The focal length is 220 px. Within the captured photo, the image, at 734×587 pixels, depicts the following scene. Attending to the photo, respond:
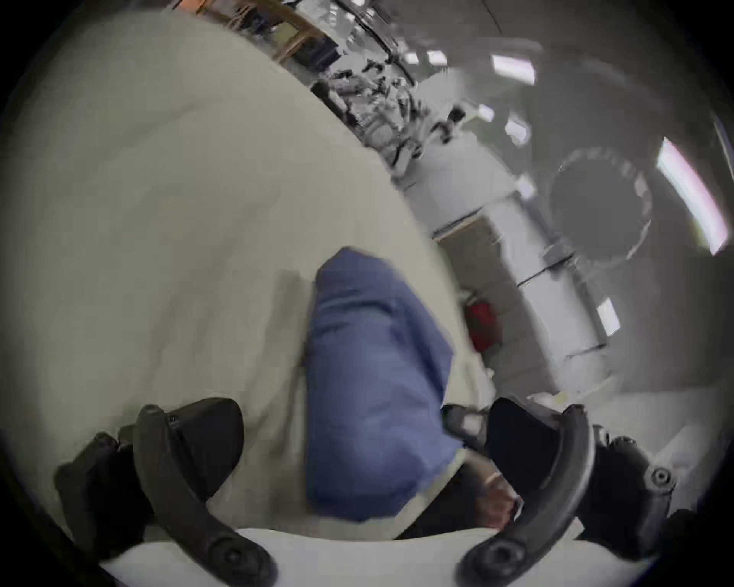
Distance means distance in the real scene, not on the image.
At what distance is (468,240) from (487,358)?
70.7 centimetres

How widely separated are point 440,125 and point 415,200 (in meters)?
1.298

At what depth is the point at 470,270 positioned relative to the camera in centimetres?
113.3

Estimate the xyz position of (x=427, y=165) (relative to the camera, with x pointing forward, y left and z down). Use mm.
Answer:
(3036, -965, -2089)

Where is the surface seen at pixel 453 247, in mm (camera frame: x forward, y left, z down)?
(1266, -536, -295)

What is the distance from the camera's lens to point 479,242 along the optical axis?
1.165 meters

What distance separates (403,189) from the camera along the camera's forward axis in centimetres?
322.4

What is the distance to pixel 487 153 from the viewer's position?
2.459m

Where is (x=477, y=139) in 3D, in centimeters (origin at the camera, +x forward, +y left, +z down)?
(257.6, -174.1, -245.4)

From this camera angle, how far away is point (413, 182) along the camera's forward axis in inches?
123.00

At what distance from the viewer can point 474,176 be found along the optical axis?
2545 mm

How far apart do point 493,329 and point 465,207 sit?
2.290 m

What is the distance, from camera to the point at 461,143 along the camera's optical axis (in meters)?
2.731

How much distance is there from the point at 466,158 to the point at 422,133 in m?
1.177

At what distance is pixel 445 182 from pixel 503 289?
8.118ft

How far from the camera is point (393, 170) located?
2.345m

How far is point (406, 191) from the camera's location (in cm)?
317.6
